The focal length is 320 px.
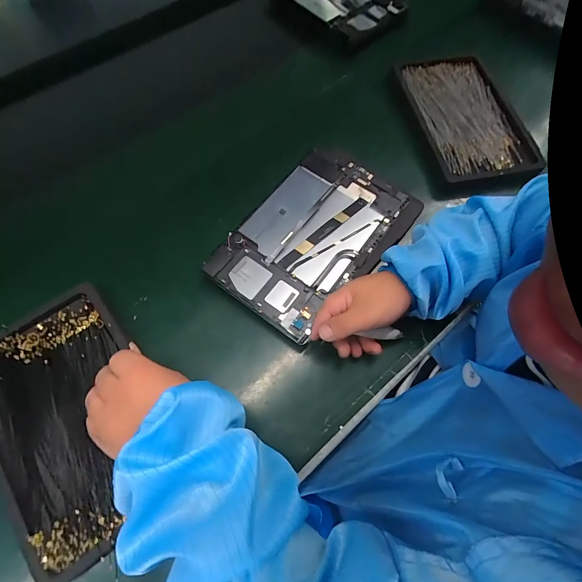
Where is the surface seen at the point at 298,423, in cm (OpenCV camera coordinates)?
(0.8, 14.0, 33.9)

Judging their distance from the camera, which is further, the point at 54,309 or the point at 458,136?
the point at 458,136

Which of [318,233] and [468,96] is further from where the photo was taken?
[468,96]

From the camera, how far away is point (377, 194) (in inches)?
16.58

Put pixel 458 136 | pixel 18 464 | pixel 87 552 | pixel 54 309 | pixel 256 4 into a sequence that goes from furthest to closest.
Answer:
1. pixel 256 4
2. pixel 458 136
3. pixel 54 309
4. pixel 18 464
5. pixel 87 552

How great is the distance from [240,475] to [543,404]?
0.188 meters

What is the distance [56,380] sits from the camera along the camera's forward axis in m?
0.332

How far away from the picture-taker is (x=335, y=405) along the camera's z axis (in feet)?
1.136

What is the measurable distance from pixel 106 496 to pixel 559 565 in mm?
334

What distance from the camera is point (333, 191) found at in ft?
1.374

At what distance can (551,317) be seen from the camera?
10.3cm

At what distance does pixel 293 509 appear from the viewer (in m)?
0.212

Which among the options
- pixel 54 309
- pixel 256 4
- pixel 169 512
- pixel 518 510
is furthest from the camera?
pixel 256 4

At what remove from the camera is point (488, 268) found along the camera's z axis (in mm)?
316

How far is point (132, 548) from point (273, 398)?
173mm

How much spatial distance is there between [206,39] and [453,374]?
2.456ft

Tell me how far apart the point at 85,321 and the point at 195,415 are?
21.2 centimetres

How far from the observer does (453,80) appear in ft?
1.706

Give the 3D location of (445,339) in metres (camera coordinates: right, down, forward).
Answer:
(0.183, 0.058, 0.380)

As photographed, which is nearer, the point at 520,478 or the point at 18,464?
the point at 520,478

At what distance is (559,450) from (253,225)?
337 millimetres

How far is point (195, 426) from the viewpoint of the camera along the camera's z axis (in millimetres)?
225

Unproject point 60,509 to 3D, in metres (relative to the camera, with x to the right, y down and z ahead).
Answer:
(-0.206, 0.196, 0.288)
